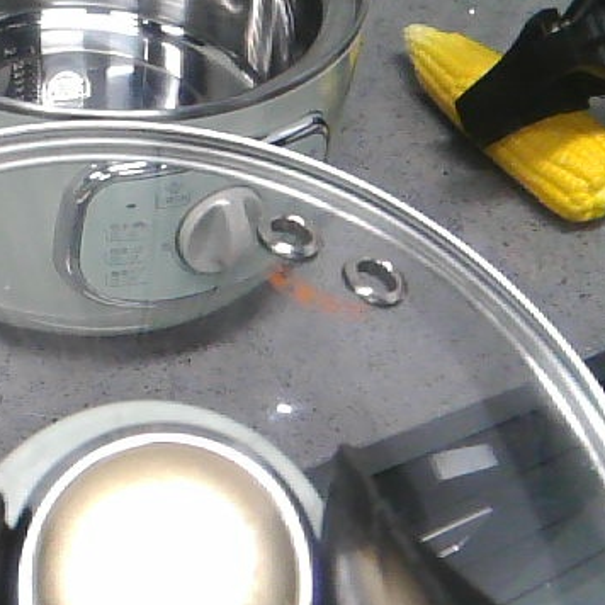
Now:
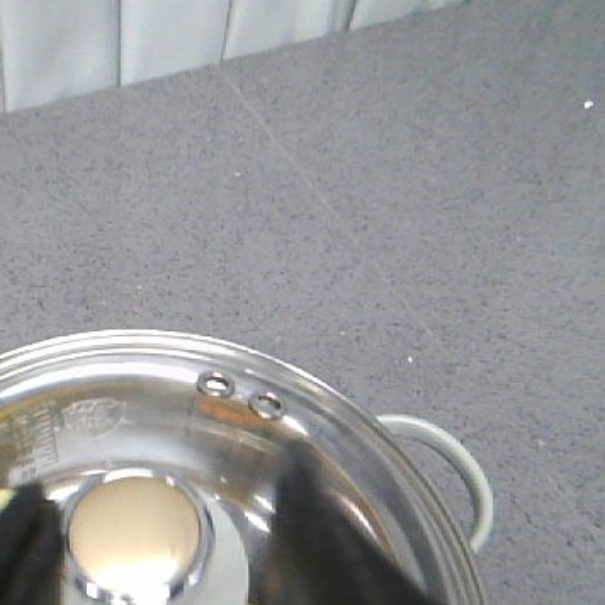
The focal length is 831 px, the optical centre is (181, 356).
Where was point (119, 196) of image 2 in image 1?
out of view
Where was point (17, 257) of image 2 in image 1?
out of view
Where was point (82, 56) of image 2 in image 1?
out of view
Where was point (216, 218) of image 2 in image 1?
out of view
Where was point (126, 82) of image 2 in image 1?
out of view
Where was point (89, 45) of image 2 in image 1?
out of view
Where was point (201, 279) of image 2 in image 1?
out of view
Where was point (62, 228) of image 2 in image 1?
out of view
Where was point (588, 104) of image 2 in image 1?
out of view
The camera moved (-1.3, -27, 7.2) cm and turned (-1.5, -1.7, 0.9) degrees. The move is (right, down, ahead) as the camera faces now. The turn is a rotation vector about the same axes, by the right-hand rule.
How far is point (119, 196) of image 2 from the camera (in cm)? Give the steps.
Match in image 1: out of view, so can't triangulate
Depth by eye ~ 60.4 cm
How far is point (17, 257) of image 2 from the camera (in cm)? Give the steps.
Match in image 1: out of view, so can't triangulate
Depth by eye ~ 56.1 cm
